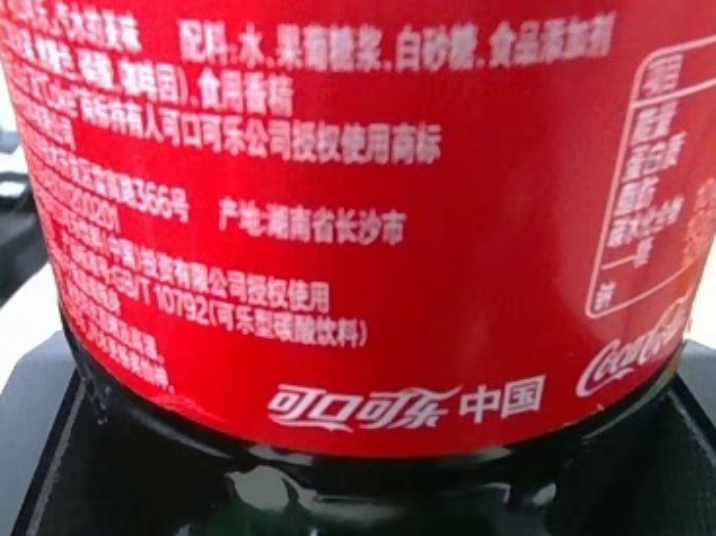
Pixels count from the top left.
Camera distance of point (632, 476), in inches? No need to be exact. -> 3in
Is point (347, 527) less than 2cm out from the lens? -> no
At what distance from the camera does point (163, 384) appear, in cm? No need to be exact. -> 6cm
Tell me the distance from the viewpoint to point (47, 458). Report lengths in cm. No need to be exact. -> 6cm
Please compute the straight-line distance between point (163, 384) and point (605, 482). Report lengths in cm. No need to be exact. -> 4cm
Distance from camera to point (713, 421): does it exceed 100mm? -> no
